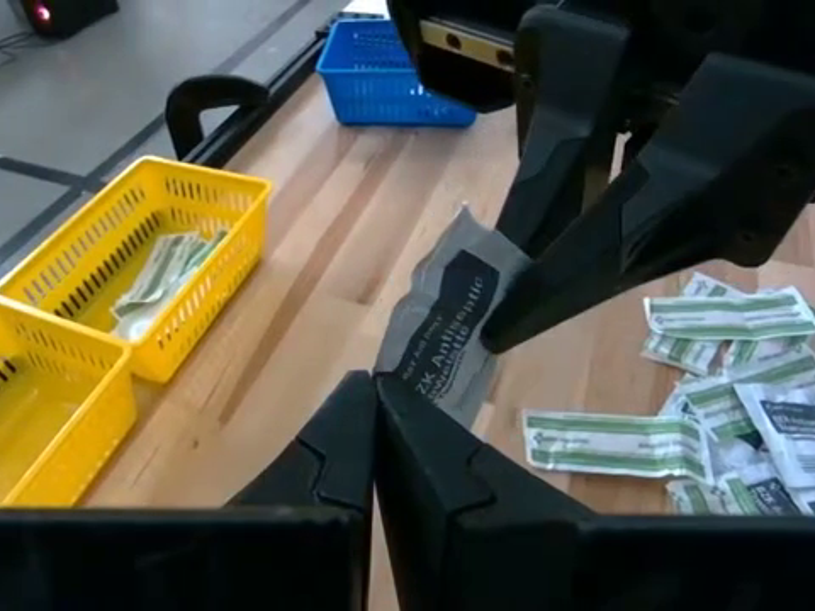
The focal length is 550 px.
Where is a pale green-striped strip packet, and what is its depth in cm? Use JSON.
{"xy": [758, 316], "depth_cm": 32.1}
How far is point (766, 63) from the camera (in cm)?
10.8
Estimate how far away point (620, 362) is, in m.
0.31
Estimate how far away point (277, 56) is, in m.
2.51
